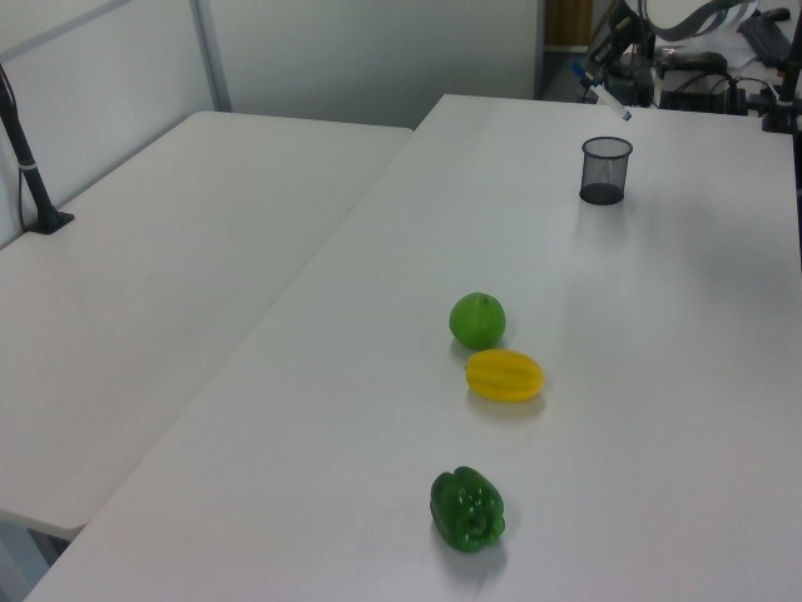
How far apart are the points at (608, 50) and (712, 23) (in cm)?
22.3
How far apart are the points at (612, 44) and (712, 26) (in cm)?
21.1
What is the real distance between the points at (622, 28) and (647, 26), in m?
0.038
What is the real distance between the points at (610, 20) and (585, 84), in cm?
13.2
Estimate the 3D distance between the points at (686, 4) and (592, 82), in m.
0.328
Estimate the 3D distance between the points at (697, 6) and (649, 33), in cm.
21.4
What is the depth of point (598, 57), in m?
1.253
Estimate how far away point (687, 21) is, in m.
1.030
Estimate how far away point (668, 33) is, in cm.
105.8
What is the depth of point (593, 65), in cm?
127.6
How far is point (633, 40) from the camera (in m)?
1.230
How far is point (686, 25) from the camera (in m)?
1.036
